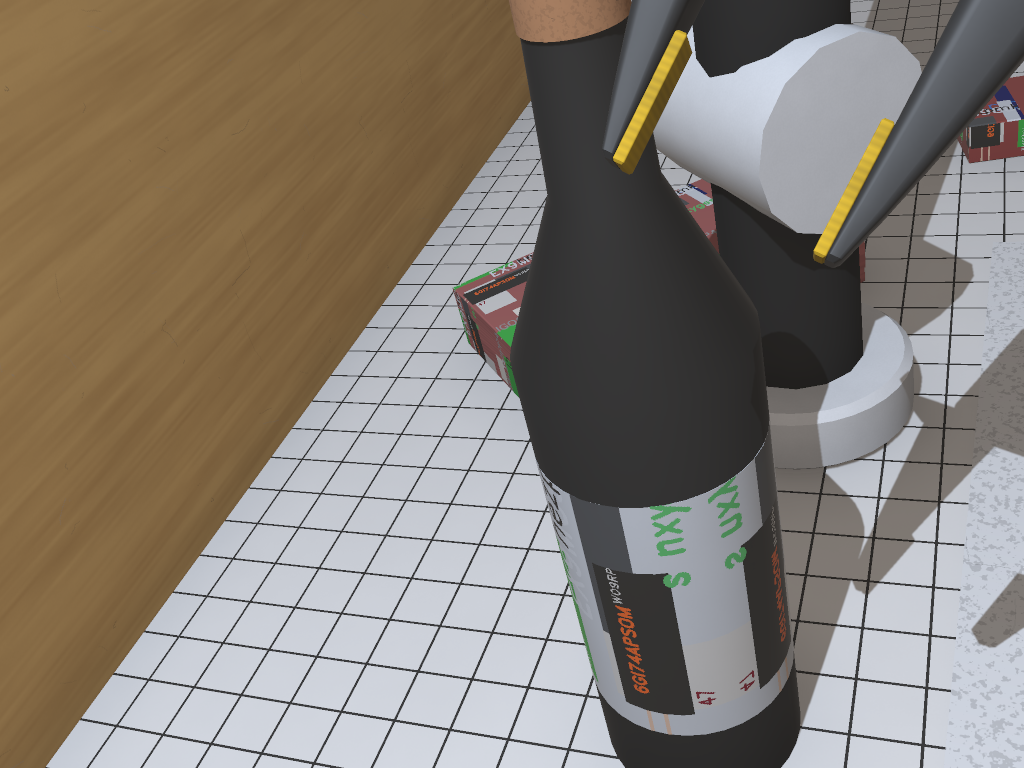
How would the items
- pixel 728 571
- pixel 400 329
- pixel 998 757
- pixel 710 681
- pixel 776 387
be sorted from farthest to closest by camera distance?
pixel 400 329 → pixel 776 387 → pixel 998 757 → pixel 710 681 → pixel 728 571

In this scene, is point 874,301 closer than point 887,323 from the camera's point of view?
No

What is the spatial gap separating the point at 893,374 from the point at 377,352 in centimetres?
32.5

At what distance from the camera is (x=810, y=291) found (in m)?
0.509

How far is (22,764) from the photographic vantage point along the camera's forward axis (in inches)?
19.13

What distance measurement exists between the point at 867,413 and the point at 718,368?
0.242m

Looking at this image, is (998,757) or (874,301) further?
(874,301)

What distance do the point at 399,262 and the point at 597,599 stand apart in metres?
0.459

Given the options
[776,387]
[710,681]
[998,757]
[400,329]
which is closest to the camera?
[710,681]

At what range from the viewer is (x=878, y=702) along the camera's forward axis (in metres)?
0.433

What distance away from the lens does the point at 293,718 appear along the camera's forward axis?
1.607ft

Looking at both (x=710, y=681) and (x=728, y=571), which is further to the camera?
(x=710, y=681)

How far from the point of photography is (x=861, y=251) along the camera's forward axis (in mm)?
650

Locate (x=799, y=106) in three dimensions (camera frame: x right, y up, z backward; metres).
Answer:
(0.113, 0.109, -0.438)

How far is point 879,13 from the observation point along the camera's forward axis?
3.248 feet

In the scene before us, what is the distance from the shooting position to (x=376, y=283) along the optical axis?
2.483 feet

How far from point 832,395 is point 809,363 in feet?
0.061

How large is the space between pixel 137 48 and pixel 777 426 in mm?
356

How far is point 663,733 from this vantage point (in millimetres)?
396

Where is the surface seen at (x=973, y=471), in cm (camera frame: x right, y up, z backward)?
(21.5, -4.1, -52.0)

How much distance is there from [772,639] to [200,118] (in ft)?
1.289

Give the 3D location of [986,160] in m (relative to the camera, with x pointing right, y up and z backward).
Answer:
(0.316, 0.149, -0.744)

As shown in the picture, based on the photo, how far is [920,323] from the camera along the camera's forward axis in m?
0.619
